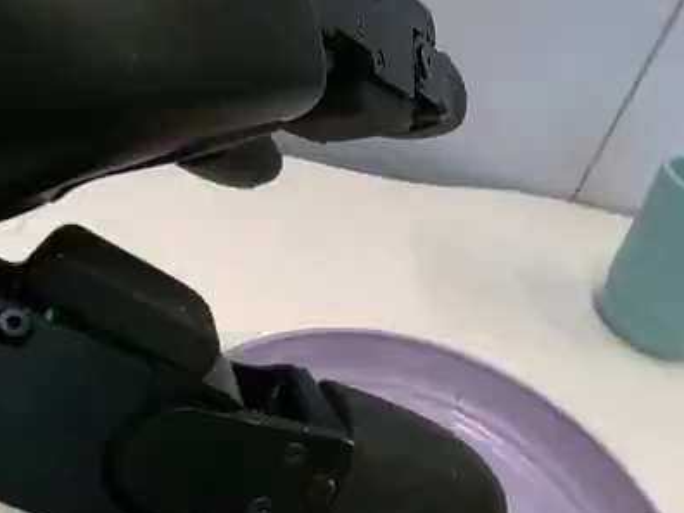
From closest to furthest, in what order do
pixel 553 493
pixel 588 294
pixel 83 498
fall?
pixel 83 498 < pixel 553 493 < pixel 588 294

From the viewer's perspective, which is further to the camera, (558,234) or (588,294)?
(558,234)

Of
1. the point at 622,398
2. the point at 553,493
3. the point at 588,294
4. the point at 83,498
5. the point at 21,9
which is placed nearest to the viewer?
the point at 21,9

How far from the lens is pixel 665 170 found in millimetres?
361

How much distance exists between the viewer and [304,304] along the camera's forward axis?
35.1 centimetres

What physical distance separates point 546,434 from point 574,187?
29.1 cm

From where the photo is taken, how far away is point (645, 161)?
0.514 meters

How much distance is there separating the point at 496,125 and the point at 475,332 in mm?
189

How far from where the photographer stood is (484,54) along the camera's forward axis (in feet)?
1.508

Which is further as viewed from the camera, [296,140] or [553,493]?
[296,140]

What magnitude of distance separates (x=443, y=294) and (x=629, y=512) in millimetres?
162

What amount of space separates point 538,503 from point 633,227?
0.186 meters

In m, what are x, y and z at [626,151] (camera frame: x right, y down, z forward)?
(0.211, -0.078, 0.508)

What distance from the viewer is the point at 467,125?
1.623 ft

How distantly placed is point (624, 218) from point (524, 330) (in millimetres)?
214

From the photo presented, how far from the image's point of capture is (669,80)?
0.470 m

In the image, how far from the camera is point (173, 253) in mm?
360

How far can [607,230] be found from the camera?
20.38 inches

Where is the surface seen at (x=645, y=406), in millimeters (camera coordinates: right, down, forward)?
(158, 79, 354)

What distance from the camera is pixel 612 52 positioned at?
45.8 centimetres

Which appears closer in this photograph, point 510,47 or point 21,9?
point 21,9

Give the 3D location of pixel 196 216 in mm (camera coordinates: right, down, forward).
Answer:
(-84, -23, 393)

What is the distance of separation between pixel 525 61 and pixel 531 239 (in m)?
0.121
